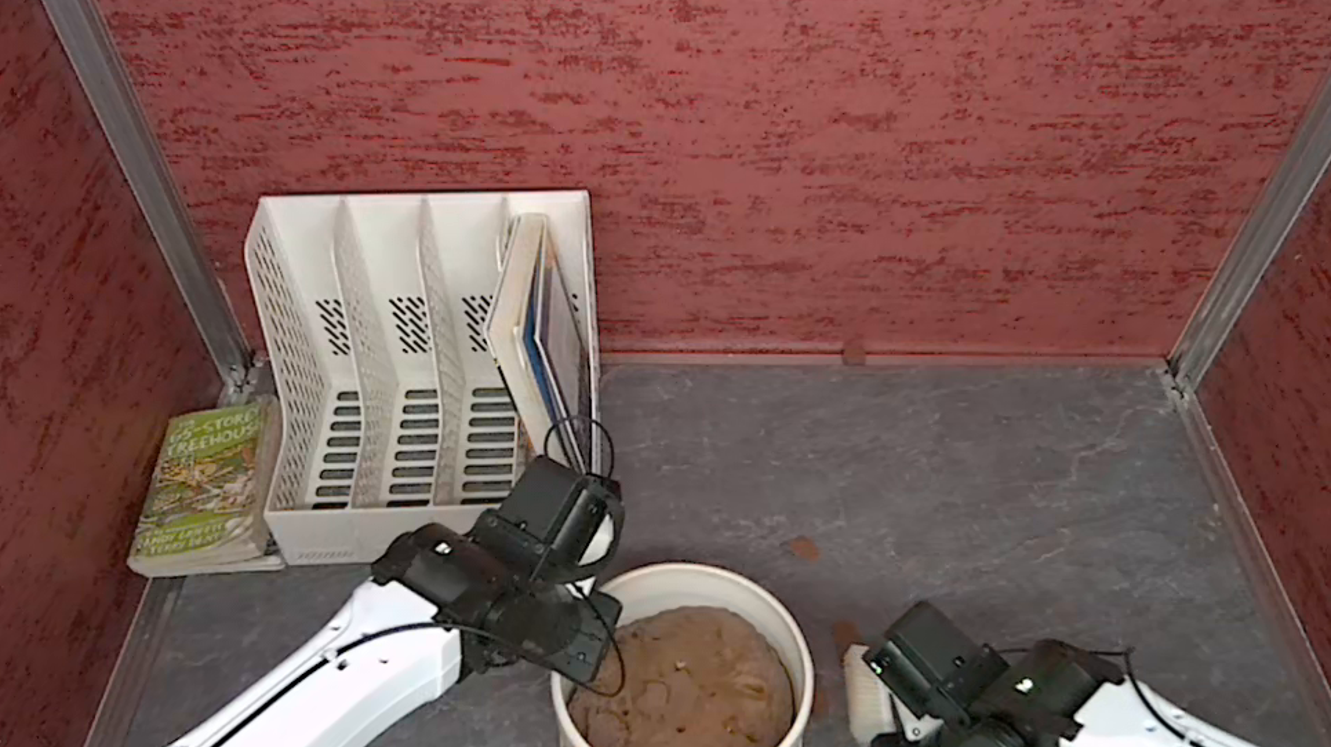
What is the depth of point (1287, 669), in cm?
99.1
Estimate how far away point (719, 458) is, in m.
1.144
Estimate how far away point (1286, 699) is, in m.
0.960
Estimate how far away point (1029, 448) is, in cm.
115.7
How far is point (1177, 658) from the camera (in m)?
0.989
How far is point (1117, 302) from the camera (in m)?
1.208
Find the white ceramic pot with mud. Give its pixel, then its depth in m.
(683, 739), 0.808 m
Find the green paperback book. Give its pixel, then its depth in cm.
(207, 509), 104.4 cm
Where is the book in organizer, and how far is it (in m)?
(538, 338), 0.910 m
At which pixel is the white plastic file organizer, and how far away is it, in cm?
(385, 408), 117.6 cm
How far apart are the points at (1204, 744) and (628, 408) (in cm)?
77.1
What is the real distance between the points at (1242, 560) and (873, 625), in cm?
41.8
